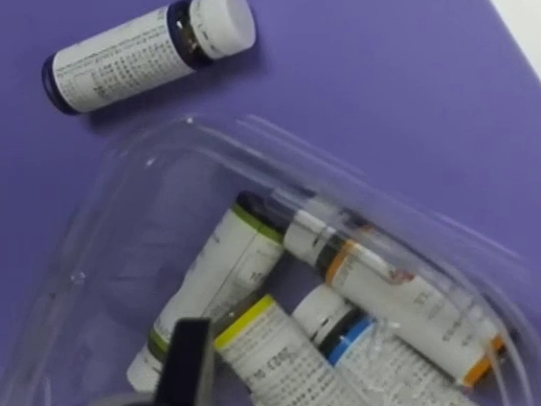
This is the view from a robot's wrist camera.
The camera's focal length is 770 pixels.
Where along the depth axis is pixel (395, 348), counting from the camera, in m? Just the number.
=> 0.247
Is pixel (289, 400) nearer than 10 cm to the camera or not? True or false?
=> False
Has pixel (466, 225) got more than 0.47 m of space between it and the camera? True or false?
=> False
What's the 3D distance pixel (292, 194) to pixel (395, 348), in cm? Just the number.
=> 6.4
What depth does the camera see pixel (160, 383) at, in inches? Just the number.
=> 5.0
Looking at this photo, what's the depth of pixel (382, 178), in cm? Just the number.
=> 26.3
